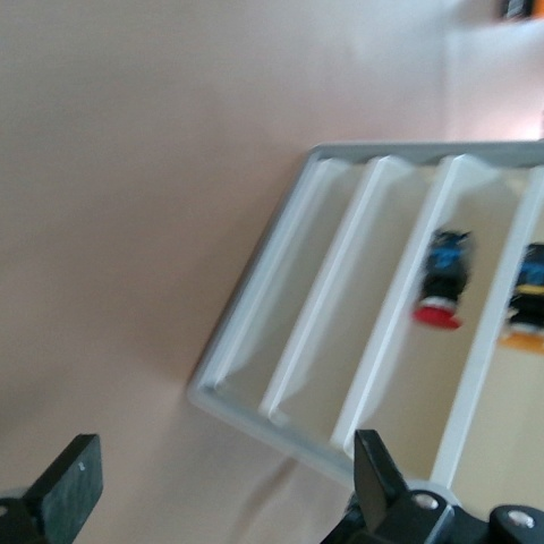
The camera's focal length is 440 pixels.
Between the red-capped button at pixel <441, 283> and the image centre, which has the larger pixel x-coordinate, the object or the centre? Answer: the object
From the camera's view, does the drawer fronts add to the count of things on the gripper's left side? Answer: no
Which object has less sideways clearance from the picture's left border, the red-capped button at pixel <441, 283> or the drawer fronts? Answer: the drawer fronts
